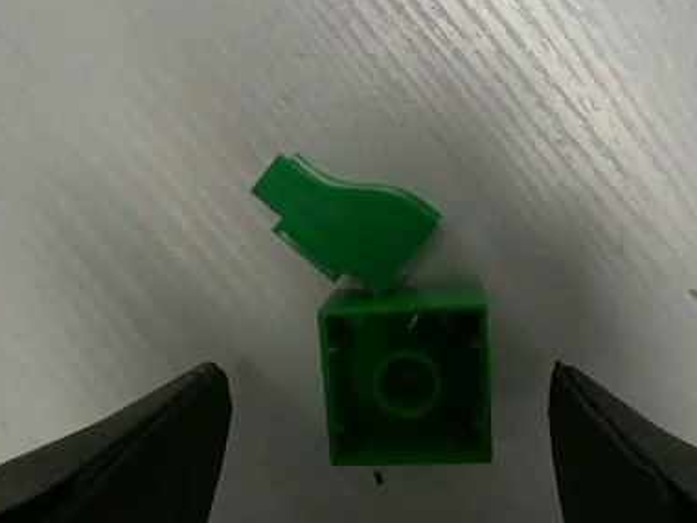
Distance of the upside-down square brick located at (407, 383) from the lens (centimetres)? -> 13.9 centimetres.
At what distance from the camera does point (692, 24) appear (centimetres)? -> 13.6 centimetres.
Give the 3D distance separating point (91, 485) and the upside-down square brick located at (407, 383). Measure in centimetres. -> 6.6 centimetres.
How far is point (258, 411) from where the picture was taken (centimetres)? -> 16.5 centimetres.
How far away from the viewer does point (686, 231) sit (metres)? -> 0.143 metres.
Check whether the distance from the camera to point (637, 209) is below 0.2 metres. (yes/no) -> Yes.
